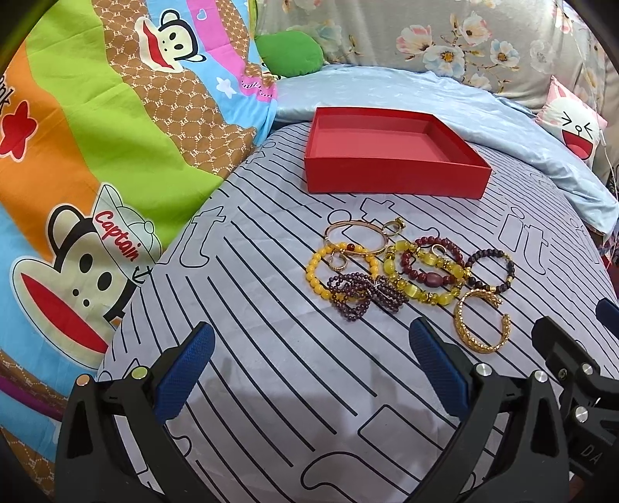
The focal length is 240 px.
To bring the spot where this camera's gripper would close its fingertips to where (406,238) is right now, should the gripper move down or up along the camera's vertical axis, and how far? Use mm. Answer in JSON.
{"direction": "up", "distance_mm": 47}

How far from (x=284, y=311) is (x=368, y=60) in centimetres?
123.4

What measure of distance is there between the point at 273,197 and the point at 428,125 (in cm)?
36.1

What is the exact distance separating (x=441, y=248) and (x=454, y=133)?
0.239m

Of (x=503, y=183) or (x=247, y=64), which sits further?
(x=247, y=64)

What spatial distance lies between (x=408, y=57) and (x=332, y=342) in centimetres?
126.7

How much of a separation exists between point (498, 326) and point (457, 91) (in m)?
1.030

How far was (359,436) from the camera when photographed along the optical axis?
116 mm

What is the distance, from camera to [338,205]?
265 mm

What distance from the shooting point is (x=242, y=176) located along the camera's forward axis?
326 mm

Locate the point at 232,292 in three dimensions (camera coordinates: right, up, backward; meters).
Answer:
(-0.067, -0.036, -0.199)

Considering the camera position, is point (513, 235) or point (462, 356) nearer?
point (462, 356)

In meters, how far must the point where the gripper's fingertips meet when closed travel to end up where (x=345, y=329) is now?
0.055

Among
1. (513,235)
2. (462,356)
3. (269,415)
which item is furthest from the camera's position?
(513,235)

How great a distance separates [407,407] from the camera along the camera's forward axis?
0.125 metres

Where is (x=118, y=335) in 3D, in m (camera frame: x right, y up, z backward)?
(-0.186, -0.082, -0.167)

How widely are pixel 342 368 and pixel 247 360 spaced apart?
69 mm

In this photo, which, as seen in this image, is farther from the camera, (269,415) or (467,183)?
(467,183)

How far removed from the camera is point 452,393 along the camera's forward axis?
6.3 centimetres

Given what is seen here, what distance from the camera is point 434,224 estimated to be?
0.235 m

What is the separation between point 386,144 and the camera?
1.220 feet

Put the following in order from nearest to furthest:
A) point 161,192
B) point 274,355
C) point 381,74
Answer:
point 274,355 → point 161,192 → point 381,74

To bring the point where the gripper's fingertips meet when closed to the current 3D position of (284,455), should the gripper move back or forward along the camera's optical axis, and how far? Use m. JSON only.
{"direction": "back", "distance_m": 0.021}

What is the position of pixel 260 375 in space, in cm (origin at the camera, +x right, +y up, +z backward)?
(-3.4, -8.8, -15.0)

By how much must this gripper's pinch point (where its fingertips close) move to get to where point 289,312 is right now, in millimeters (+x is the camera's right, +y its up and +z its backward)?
(-15, -13, -54)

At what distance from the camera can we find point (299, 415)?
0.130m

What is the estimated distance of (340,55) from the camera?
877 mm
